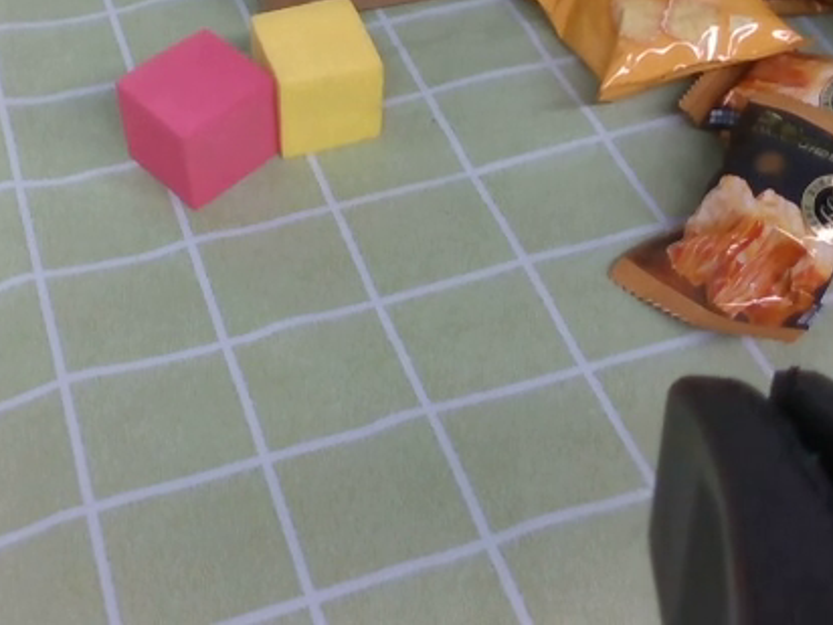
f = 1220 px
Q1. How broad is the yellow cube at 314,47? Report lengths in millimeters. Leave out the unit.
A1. 36

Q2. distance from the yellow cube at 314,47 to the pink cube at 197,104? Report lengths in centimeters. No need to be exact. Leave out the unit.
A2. 5

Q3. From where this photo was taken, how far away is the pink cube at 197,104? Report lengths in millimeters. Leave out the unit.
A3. 392

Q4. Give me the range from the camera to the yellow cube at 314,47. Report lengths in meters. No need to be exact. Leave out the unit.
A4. 0.41

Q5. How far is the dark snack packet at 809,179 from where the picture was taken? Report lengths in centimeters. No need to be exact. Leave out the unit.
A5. 37

